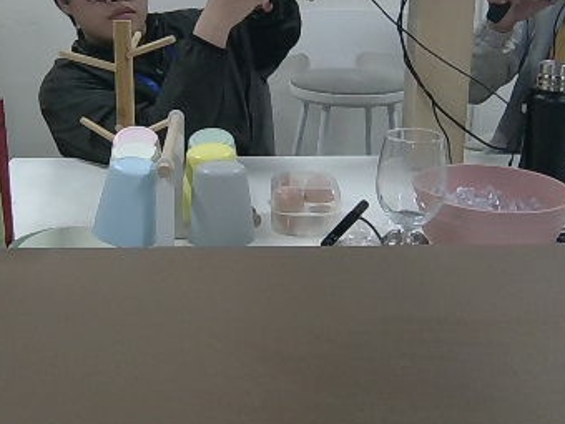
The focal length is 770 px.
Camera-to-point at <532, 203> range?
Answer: Approximately 40.1in.
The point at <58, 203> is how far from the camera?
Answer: Approximately 46.3in.
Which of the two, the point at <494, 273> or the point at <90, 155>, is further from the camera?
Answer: The point at <90, 155>.
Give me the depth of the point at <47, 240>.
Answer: Approximately 35.5in.
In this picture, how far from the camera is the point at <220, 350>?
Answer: Approximately 23.0in.
